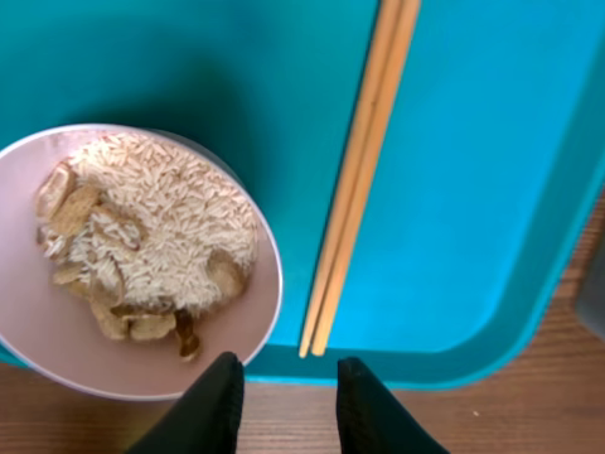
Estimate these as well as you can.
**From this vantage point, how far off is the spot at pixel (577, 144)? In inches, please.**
7.2 inches.

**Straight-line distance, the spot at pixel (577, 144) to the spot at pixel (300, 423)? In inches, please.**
8.5 inches.

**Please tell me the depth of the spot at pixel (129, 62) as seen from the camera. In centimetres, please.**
16.1 centimetres.

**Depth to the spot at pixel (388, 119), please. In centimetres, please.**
17.7 centimetres.

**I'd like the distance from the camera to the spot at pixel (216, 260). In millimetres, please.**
179 millimetres.

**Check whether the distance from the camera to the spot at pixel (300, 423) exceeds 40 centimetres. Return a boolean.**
False

